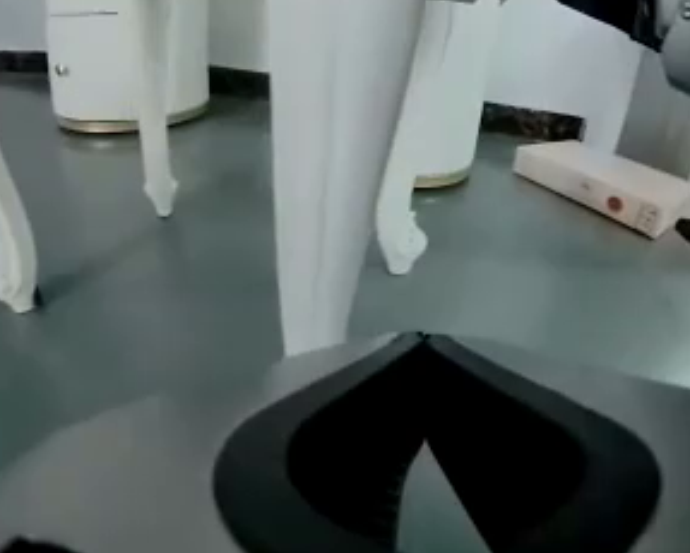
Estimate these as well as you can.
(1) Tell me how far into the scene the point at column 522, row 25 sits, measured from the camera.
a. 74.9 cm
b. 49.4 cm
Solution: a
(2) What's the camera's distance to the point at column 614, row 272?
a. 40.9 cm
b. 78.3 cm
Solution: a
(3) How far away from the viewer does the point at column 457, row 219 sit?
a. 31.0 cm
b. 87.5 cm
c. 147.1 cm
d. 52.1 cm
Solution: d
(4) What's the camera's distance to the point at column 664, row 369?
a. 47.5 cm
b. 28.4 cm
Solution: b
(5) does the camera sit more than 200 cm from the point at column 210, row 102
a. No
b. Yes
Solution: a
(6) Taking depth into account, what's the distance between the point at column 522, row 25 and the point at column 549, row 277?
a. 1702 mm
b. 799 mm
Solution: b
